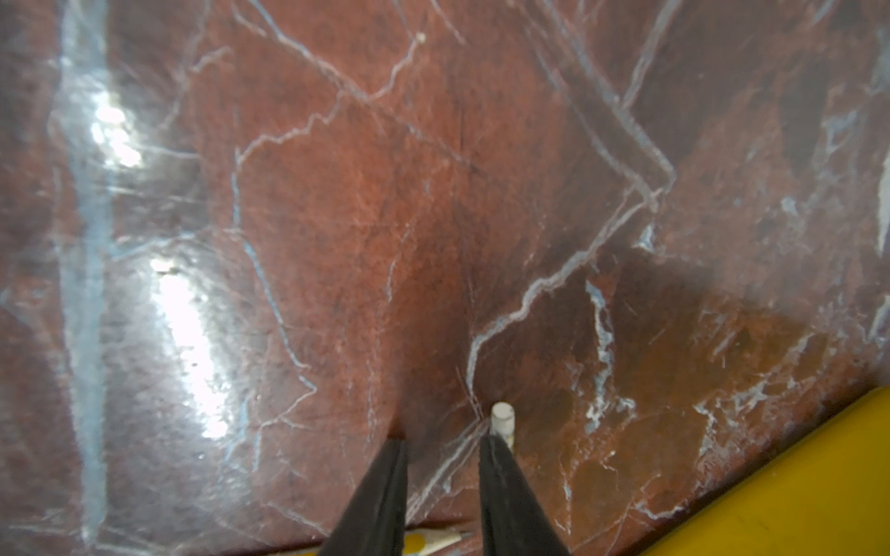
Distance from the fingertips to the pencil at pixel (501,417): 2.1cm.
